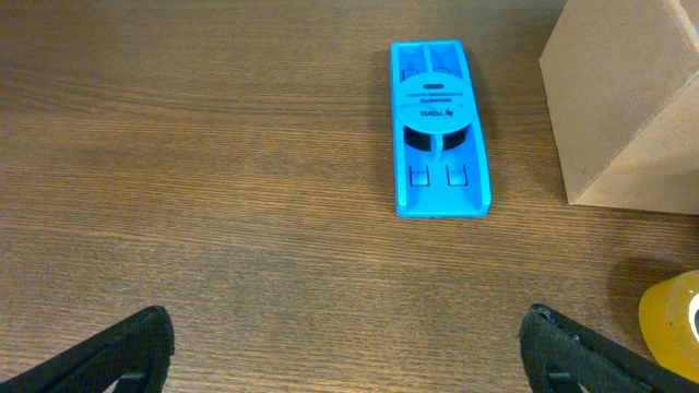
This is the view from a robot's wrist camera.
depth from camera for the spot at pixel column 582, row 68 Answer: Approximately 20.6 cm.
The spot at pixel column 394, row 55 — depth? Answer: Approximately 25.8 cm.
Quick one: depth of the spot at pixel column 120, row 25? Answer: Approximately 34.1 cm.
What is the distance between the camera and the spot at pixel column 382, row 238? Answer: Approximately 20.9 cm.
